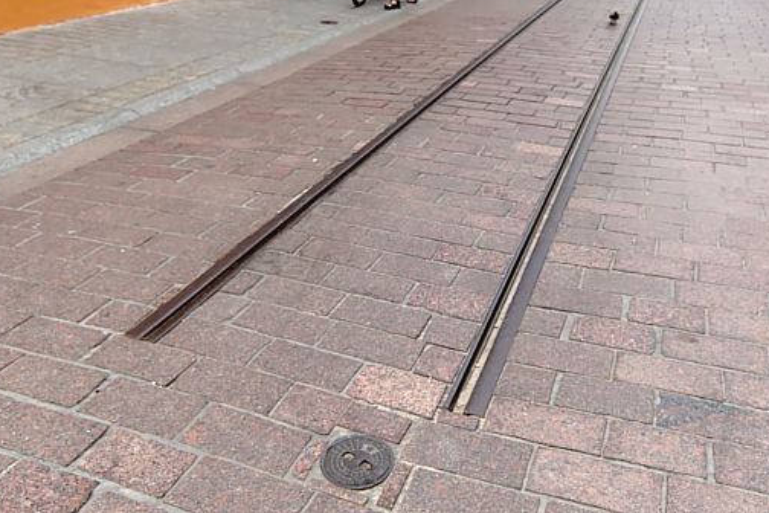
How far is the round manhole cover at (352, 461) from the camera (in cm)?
238.3
